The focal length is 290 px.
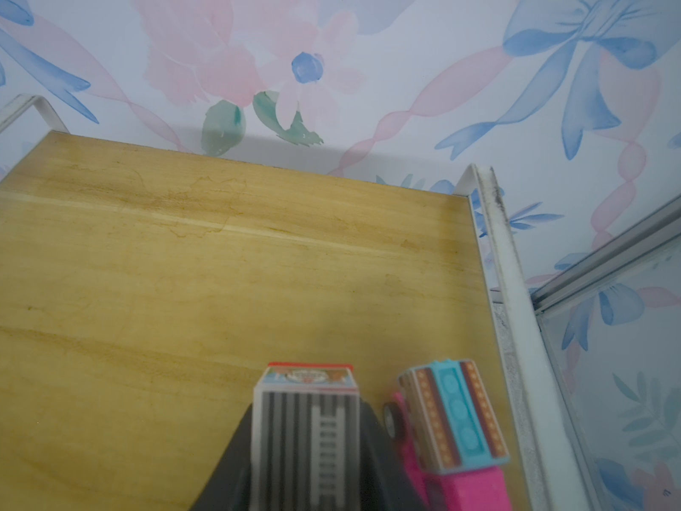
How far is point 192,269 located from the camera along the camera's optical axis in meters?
0.143

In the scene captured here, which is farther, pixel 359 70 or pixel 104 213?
pixel 359 70

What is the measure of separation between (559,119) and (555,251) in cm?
24.9

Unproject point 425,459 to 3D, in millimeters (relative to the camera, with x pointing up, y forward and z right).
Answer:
(-62, 96, 27)

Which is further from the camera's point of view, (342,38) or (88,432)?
(342,38)

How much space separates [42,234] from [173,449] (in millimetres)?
132

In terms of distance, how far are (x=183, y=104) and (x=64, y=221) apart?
0.208m

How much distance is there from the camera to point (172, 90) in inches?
11.28

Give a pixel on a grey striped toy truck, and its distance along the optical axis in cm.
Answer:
(306, 442), 6.7 cm

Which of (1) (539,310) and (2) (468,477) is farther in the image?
(1) (539,310)

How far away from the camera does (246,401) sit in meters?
0.116

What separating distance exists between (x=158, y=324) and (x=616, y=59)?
0.408 meters

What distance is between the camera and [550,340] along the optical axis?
59.9 cm

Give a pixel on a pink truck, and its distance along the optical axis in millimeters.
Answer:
(452, 424), 96 millimeters

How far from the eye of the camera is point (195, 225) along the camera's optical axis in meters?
0.157

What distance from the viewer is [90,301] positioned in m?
0.125

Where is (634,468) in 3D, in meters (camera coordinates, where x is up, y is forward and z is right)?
(-0.276, 0.451, 0.404)

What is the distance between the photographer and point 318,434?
68 mm

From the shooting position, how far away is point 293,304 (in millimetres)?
143
